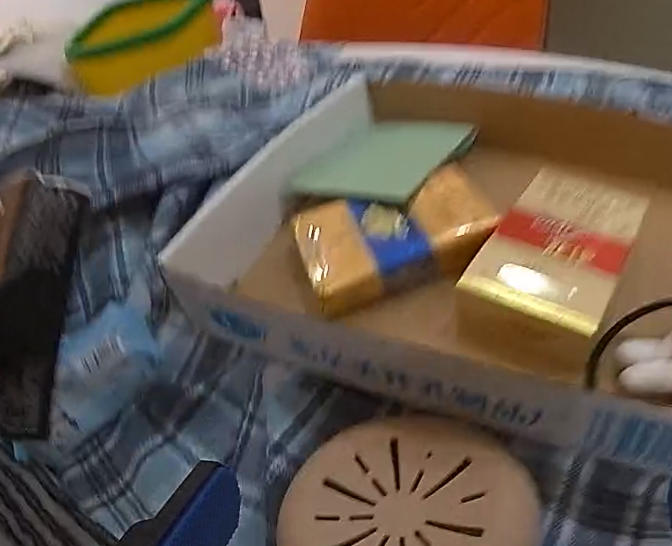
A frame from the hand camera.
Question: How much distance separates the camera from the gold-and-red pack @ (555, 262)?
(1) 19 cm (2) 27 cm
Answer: (1)

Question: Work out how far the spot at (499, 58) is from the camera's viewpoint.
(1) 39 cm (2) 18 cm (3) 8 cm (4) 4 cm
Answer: (1)

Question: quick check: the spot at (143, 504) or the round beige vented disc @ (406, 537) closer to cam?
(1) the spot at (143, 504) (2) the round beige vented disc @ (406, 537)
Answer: (2)

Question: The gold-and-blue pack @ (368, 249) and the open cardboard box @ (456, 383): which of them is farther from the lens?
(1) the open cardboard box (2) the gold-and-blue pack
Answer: (2)

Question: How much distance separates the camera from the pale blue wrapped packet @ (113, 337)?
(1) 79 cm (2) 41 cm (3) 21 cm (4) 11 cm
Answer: (3)

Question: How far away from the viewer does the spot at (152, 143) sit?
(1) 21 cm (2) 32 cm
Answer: (2)

